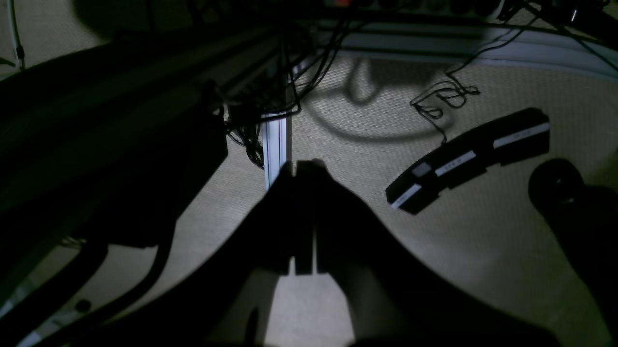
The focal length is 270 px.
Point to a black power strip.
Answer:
[469, 161]

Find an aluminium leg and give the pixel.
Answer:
(276,144)

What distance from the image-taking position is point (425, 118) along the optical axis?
51.5 centimetres
